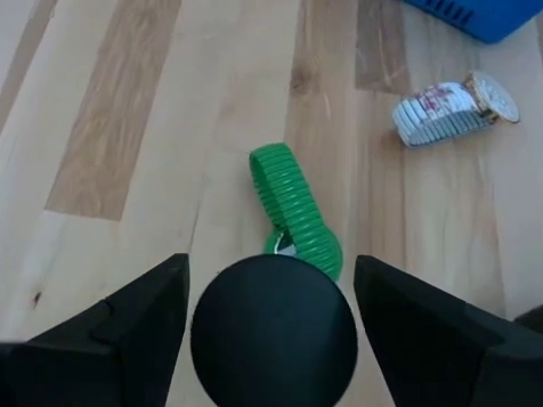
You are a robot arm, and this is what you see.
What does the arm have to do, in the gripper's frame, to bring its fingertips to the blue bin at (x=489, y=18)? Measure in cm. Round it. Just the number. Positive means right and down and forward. [+16, -9, +18]
